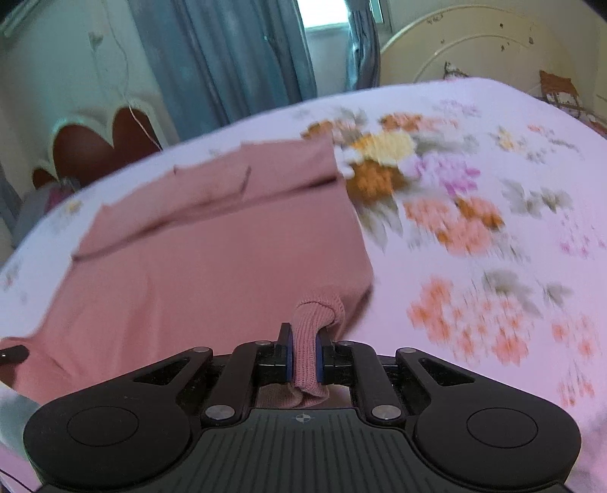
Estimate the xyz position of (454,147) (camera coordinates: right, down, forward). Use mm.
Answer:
(250, -193, 394)

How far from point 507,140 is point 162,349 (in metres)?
0.61

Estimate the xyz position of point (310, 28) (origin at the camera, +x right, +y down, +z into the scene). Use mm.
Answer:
(35, -1246, 1117)

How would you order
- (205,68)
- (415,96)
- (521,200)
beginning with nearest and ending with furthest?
(521,200), (415,96), (205,68)

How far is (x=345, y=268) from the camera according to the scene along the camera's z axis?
259 millimetres

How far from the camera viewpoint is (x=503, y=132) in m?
0.40

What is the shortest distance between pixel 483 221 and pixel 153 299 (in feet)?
1.25

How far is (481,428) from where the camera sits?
0.04m

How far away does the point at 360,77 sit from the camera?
121.4 centimetres

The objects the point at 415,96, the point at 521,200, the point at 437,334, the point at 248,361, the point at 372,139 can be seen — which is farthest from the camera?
the point at 415,96

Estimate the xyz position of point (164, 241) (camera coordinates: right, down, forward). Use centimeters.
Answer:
(-20.3, -3.2, 37.6)

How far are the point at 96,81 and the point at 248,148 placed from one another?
159.1 centimetres

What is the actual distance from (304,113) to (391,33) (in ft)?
3.78

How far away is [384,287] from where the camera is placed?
0.24m

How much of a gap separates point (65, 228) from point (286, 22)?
4.240ft

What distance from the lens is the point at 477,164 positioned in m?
0.34

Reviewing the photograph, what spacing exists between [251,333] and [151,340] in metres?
0.11

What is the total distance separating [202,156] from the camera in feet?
1.99

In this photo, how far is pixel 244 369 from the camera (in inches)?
3.09

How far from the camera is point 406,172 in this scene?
0.37 metres

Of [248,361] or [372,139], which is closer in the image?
[248,361]

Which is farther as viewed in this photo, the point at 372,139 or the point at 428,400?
the point at 372,139

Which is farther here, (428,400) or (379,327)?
(379,327)
